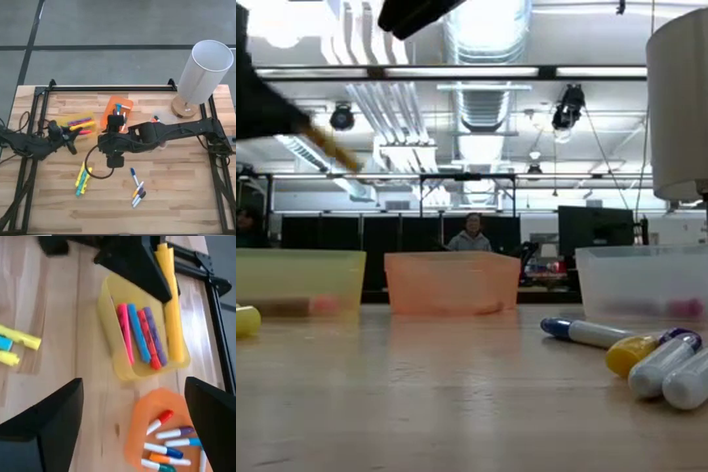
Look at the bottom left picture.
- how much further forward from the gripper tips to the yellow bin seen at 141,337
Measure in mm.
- ~302 mm
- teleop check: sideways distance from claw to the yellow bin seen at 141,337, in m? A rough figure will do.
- right by 0.03 m
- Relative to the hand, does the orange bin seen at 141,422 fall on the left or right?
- right
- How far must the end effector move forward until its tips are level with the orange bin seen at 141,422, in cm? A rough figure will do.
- ~20 cm
